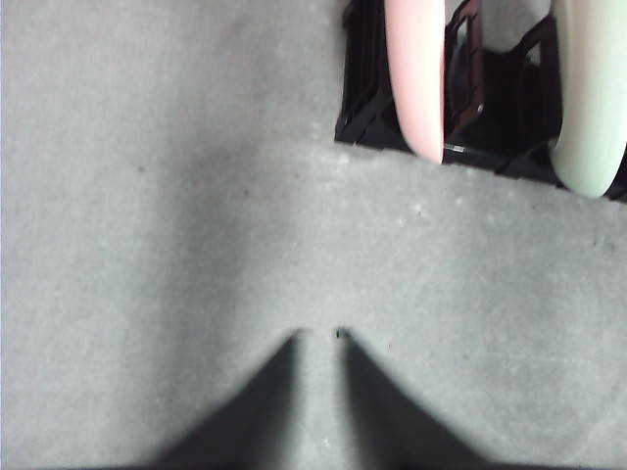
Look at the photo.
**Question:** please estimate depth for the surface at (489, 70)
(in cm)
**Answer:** The distance from the camera to the surface at (489, 70) is 41.4 cm.

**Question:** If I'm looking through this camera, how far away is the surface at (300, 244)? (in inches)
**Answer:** The surface at (300, 244) appears at a camera distance of 13.1 in.

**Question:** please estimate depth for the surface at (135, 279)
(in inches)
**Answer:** The surface at (135, 279) lies at roughly 11.4 in from the camera.

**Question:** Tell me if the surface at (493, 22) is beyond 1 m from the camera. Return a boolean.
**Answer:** False

